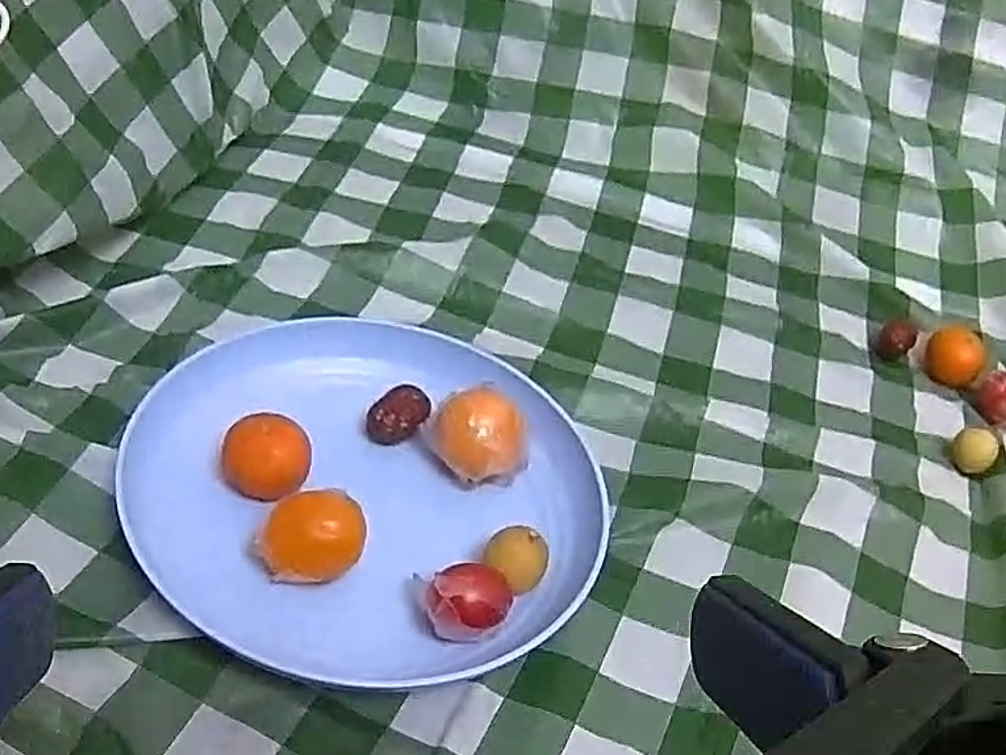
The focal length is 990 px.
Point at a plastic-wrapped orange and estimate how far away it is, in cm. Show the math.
Location: (481, 430)
Edges: (445, 399), (517, 471)
Span in pixels = √((517 - 445)² + (471 - 399)²) = 102 px
True span ≈ 4.3 cm
Distance = focal length · true span / span in pixels = 990 · 4.3 / 102 = 41.7 cm
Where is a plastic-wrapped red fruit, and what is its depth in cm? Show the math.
Location: (466, 603)
Edges: (428, 620), (507, 580)
Span in pixels = √((507 - 428)² + (620 - 580)²) = 89 px
True span ≈ 3.2 cm
Distance = focal length · true span / span in pixels = 990 · 3.2 / 89 = 35.6 cm
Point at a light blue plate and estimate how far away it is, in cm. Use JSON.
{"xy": [357, 632], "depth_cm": 35.7}
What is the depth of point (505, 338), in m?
0.510
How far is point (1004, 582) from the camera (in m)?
0.390
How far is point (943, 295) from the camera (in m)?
0.562
